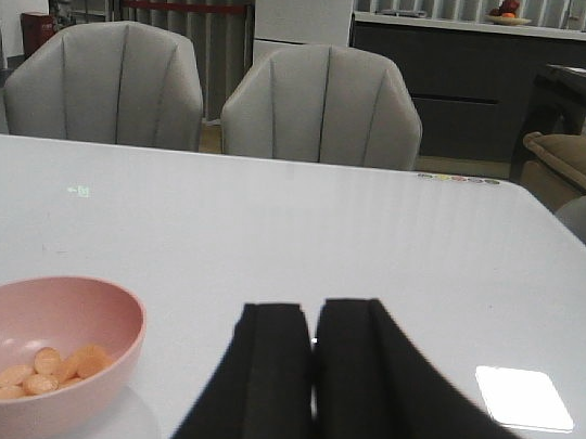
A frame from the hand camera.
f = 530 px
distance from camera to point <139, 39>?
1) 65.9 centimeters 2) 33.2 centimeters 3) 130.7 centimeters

3

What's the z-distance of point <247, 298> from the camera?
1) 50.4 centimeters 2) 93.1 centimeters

1

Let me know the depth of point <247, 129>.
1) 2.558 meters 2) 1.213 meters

2

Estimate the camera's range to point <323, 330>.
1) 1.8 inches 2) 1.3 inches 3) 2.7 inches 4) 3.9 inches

4

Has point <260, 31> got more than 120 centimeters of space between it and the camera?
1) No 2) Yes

2

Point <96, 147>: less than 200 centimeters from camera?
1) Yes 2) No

1

